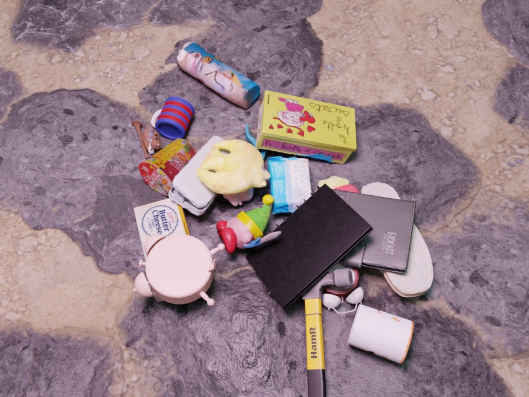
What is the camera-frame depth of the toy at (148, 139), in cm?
131.3
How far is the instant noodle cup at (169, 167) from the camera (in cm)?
124.4
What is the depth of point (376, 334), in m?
0.997
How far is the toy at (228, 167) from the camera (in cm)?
119.1
